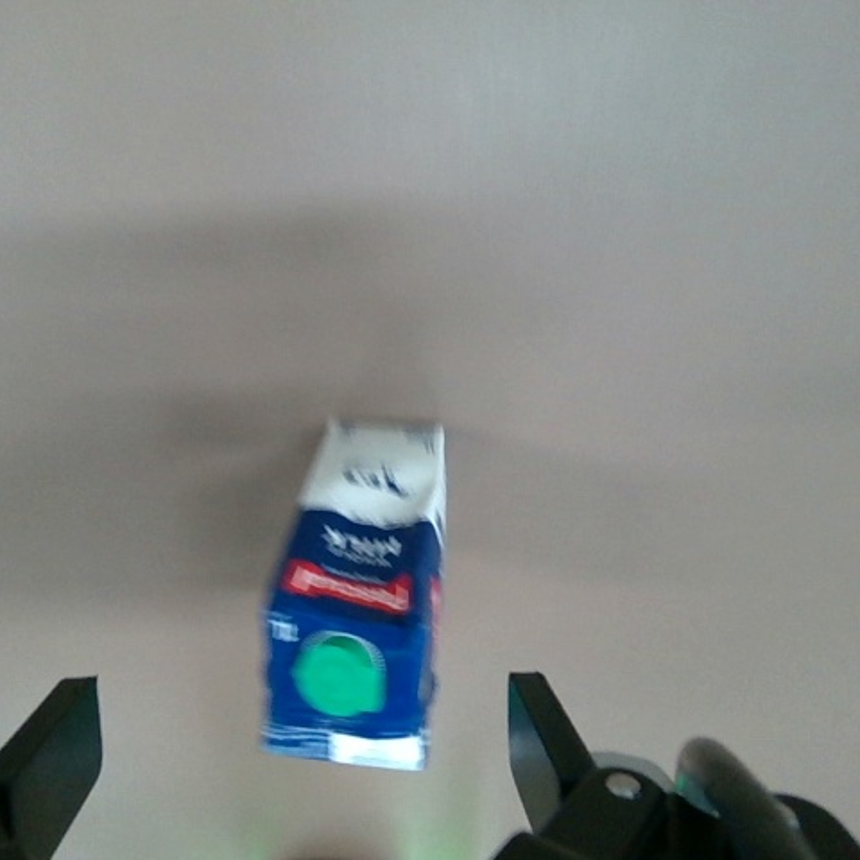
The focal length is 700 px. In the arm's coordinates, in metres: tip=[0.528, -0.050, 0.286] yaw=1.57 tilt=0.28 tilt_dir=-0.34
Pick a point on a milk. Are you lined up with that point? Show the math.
Milk: pixel (355, 619)
Going straight down, the gripper lands at: (372, 353)
Gap right in the image ≈ 0.004 m
Gap up in the image ≈ -0.062 m
Image right, in the arm's axes = (cos(yaw), sin(yaw)) = (cos(1.57), sin(1.57)) = (0.001, 1.000)
Image up, in the arm's axes = (-sin(yaw), cos(yaw)) = (-1.000, 0.001)
Move = gap right × image right + gap up × image up = 0.004 × (0.001, 1.000) + (-0.062) × (-1.000, 0.001) = (0.062, 0.004) m
New position = tip + move = (0.528, -0.050) + (0.062, 0.004) = (0.590, -0.046) m
Distance to move = √(0.062² + 0.004²) = 0.062 m
Lined up (within 0.02 m)? 0.062 ≥ 0.02, so no
